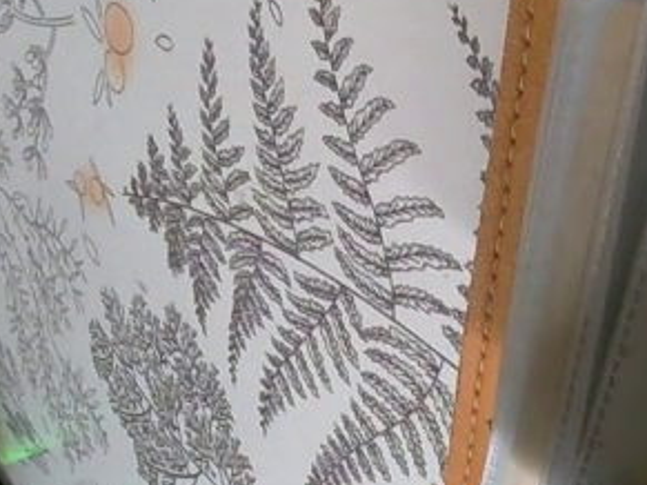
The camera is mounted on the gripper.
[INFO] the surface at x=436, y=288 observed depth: 129 millimeters
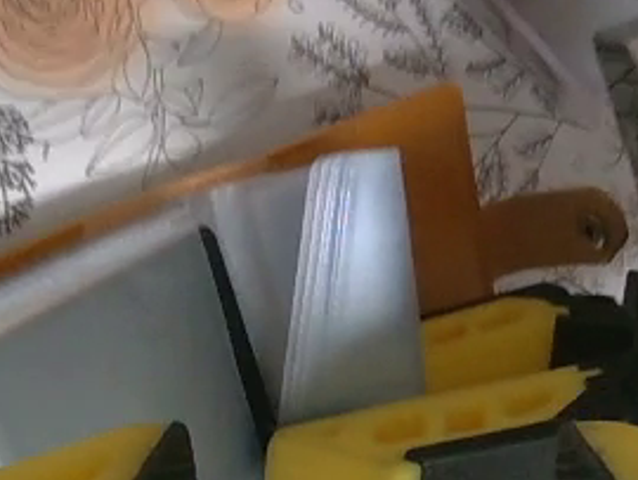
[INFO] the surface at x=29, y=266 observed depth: 170 millimeters
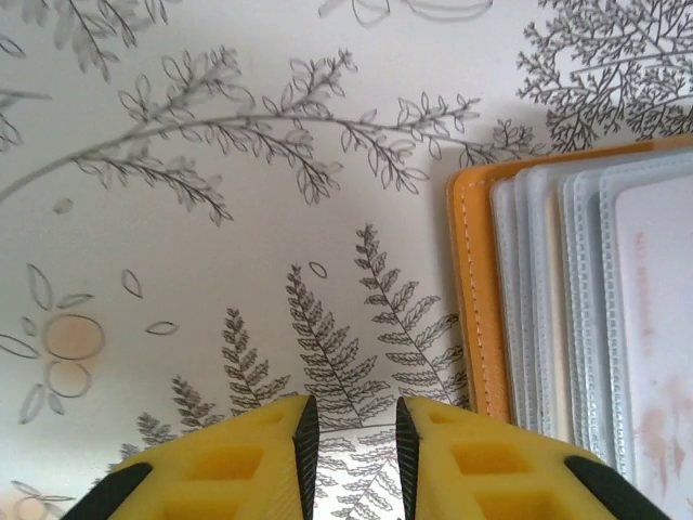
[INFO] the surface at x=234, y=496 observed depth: 55 millimeters
